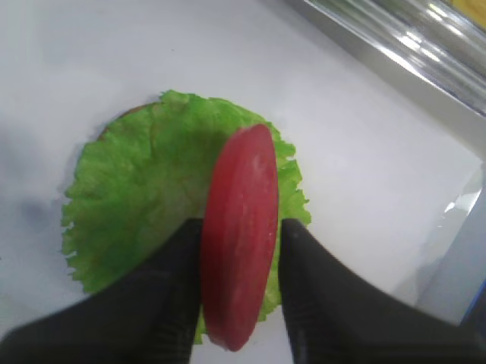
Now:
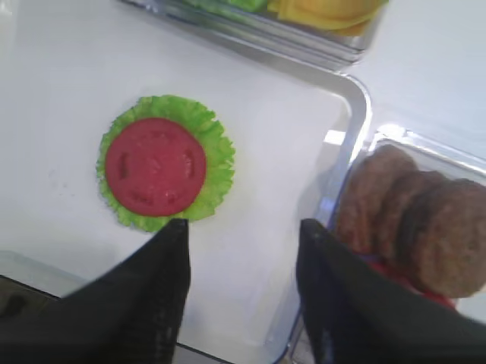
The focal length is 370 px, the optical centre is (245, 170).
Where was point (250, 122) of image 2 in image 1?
[340, 167]
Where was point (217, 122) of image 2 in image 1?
[294, 164]
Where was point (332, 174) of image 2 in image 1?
[441, 273]
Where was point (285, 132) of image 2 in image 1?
[390, 194]
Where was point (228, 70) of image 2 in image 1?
[325, 74]
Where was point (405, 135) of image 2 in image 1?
out of view
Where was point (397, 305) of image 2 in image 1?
on the gripper
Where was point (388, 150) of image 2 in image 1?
out of view
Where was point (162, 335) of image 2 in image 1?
on the gripper
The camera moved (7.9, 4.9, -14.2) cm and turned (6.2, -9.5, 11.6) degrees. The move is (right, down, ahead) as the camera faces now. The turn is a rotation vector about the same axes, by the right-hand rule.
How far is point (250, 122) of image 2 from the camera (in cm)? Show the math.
Same point in image 1: (340, 167)
Lens distortion: small
With the camera's turn undone = (340, 167) rotated by (-6.2, 9.5, -11.6) degrees = (410, 181)
Parallax in x = 410 - 250 = 160 px
Pixels from centre = 410 - 245 = 165 px
Depth = (focal length × move right - pixels from centre × move ahead) / parallax = (370 × 7.9 - 165 × (-14.2)) / 160 = (2923 - (-2343)) / 160 = 5266 / 160 = 32.9 cm
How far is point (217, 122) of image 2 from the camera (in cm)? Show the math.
Same point in image 1: (294, 164)
Lens distortion: small
With the camera's turn undone = (294, 164) rotated by (-6.2, 9.5, -11.6) degrees = (360, 188)
Parallax in x = 360 - 217 = 143 px
Pixels from centre = 360 - 245 = 115 px
Depth = (focal length × move right - pixels from centre × move ahead) / parallax = (370 × 7.9 - 115 × (-14.2)) / 143 = (2923 - (-1633)) / 143 = 4556 / 143 = 31.9 cm
